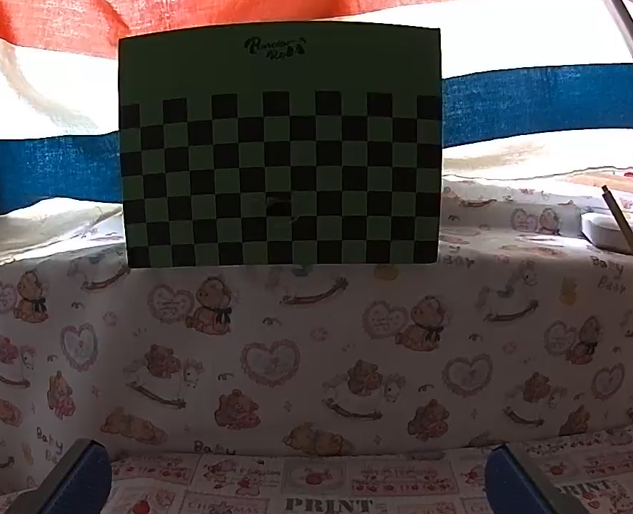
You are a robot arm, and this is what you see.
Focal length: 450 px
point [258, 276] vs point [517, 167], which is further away Point [517, 167] is further.
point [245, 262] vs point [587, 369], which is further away Point [587, 369] is further.
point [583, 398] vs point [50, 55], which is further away Point [583, 398] is further.
